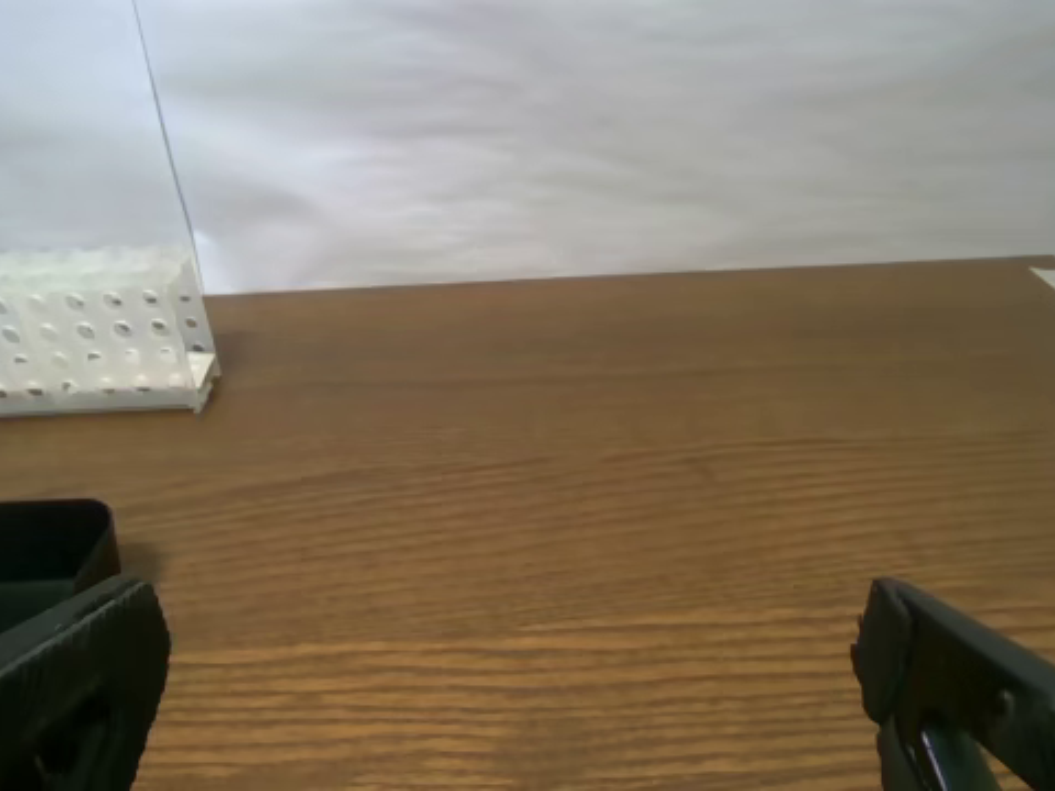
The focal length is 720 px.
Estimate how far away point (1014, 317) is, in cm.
56.2
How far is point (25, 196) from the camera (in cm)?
56.4
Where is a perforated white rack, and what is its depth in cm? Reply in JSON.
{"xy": [16, 332], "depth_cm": 43.2}
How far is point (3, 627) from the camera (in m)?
0.319
